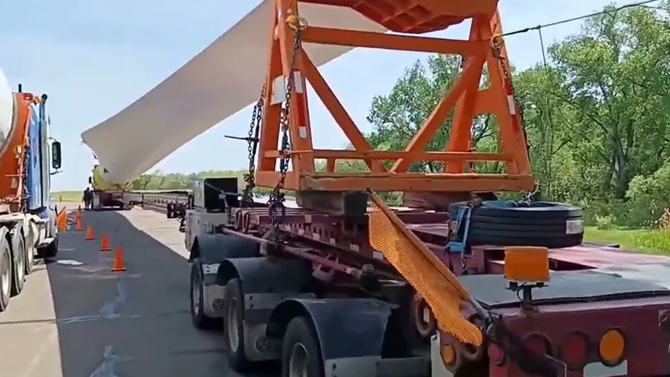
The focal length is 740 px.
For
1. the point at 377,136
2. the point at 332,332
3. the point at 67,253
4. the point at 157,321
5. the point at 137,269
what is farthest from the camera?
the point at 377,136

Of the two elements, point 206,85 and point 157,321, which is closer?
point 157,321

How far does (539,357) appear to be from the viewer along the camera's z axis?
2946 mm

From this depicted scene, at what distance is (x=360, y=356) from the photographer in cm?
417

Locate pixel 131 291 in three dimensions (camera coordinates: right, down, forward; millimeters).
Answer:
(-3093, 1569, 11259)

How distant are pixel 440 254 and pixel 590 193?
26.8m

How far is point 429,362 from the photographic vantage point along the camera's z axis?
3.77 meters

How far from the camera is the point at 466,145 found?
687 cm

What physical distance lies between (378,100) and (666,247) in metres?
17.9

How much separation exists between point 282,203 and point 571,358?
3.76 meters

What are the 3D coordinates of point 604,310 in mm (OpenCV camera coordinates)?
(1102, 500, 3078)

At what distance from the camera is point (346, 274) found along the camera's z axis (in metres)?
5.34

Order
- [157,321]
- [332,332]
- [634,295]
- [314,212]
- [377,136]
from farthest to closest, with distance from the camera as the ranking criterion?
[377,136], [157,321], [314,212], [332,332], [634,295]

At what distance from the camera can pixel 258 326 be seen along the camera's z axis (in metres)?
6.29

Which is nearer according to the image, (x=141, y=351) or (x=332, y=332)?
(x=332, y=332)

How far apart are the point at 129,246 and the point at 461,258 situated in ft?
50.7

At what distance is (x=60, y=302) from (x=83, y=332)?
222 centimetres

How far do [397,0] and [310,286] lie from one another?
2.54m

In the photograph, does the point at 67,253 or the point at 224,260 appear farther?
the point at 67,253

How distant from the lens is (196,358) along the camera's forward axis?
7192 mm

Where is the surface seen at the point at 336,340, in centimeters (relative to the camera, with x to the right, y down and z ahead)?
(1, 86, 425)

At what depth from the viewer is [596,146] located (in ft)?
101

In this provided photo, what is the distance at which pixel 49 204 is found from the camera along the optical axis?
15874mm
